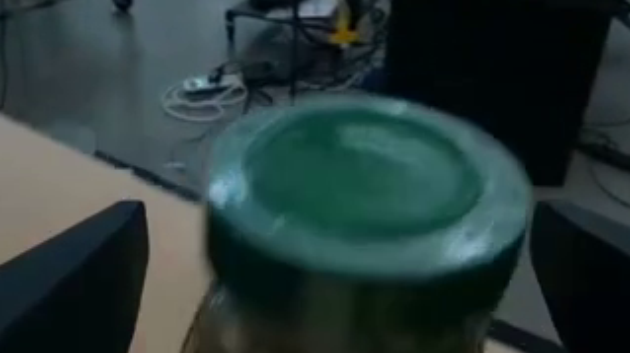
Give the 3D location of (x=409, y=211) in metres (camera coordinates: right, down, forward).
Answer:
(0.012, 0.004, 0.082)

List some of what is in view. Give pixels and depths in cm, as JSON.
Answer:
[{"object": "jar", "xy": [356, 277], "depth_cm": 7.2}]

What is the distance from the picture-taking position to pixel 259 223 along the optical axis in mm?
79

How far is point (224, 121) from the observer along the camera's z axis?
2.181 meters

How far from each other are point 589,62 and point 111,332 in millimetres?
1868

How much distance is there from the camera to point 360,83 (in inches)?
95.09

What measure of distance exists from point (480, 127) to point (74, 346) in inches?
76.48

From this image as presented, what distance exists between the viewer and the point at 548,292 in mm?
105

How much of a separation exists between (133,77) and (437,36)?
120.4 centimetres

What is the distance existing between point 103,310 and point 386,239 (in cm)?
4.0

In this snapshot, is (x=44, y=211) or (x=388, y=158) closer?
(x=388, y=158)

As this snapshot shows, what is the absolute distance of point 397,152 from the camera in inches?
3.72

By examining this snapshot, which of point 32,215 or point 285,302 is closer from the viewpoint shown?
point 285,302

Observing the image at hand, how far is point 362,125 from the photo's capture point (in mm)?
100

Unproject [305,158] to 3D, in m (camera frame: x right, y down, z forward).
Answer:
(-0.002, -0.003, 0.091)

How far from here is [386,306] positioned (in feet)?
0.241

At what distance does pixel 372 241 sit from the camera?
0.077 meters

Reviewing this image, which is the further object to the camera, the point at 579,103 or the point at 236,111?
the point at 236,111
